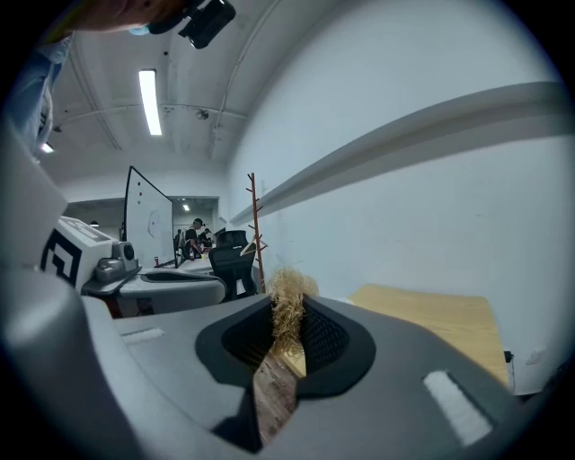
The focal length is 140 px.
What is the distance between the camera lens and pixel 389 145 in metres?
0.508

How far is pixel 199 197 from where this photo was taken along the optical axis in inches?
108.86

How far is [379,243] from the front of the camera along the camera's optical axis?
0.609 meters

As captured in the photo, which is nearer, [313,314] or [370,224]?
[313,314]

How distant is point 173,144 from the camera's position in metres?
2.118

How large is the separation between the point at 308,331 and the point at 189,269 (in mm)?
1672

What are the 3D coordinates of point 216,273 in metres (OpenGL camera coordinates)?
(-0.669, -0.418, -1.112)

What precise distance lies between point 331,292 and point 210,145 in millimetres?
3473

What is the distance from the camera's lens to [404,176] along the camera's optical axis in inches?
18.88

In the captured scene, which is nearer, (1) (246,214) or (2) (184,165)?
(1) (246,214)

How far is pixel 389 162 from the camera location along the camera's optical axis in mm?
527

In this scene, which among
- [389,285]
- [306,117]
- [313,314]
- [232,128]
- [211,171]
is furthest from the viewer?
[211,171]

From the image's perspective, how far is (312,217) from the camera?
996 mm

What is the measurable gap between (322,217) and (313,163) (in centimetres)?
36.5

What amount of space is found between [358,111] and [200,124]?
9.062 ft

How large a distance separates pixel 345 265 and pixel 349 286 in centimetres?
13.3

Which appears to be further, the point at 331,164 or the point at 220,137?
the point at 220,137

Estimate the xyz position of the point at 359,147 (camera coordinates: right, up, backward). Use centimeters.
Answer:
(35.3, 40.2, -58.2)

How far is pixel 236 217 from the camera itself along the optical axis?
237.6cm

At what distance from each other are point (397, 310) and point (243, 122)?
2.805 m

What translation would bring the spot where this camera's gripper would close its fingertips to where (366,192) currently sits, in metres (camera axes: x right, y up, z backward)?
(0.409, 0.237, -0.544)

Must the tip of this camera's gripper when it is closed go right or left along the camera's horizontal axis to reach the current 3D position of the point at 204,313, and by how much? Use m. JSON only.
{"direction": "left", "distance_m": 0.039}

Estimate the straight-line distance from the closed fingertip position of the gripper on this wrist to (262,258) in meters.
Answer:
1.751

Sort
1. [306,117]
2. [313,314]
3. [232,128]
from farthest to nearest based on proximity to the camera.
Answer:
1. [232,128]
2. [306,117]
3. [313,314]

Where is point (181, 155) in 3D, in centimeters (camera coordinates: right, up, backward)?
(-252.4, 166.8, -243.9)

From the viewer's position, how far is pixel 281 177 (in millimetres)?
1030

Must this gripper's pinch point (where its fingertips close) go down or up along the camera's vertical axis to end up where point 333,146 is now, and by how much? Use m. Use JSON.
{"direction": "up", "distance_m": 0.467}
